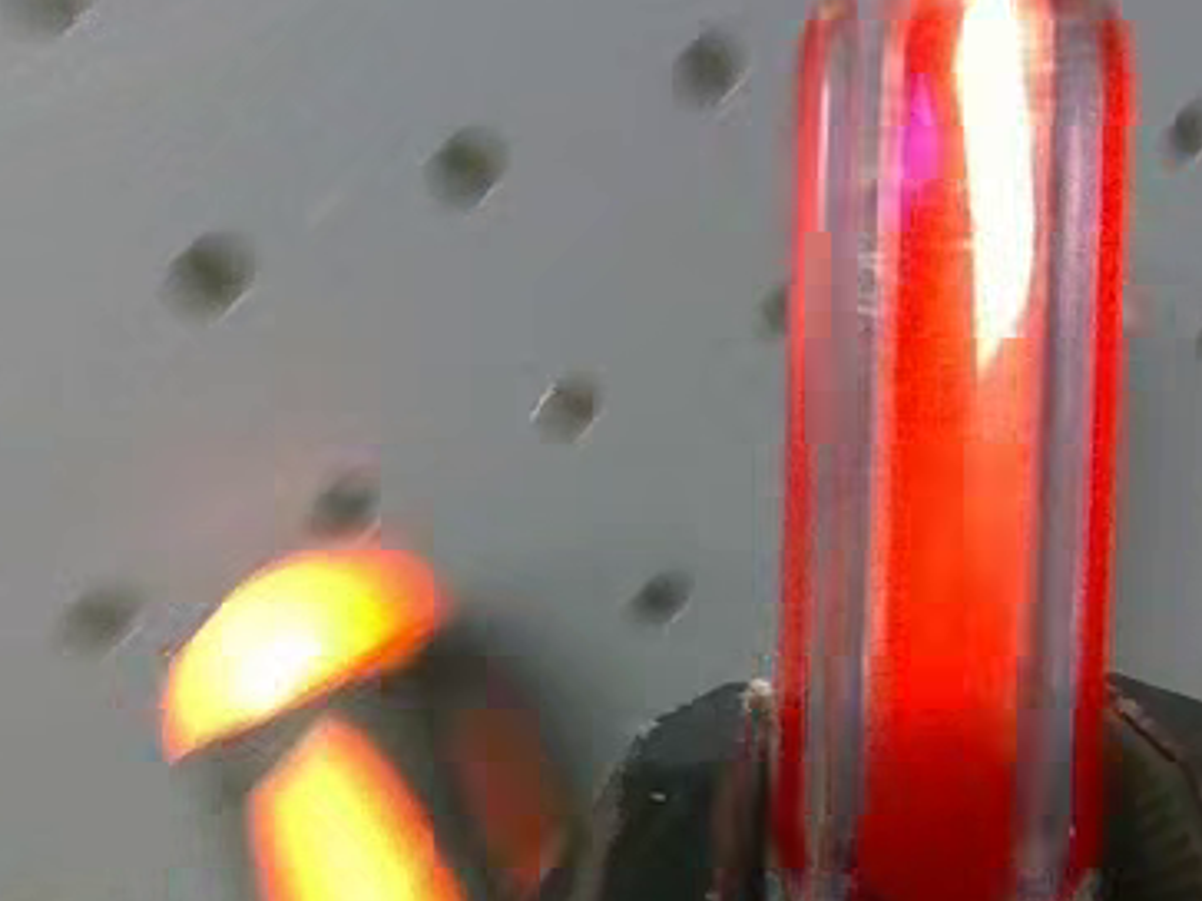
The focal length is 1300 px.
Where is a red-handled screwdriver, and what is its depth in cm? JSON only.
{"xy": [948, 472], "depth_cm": 7.9}
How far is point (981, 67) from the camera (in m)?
0.078
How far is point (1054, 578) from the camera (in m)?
0.081
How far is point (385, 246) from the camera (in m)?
0.117
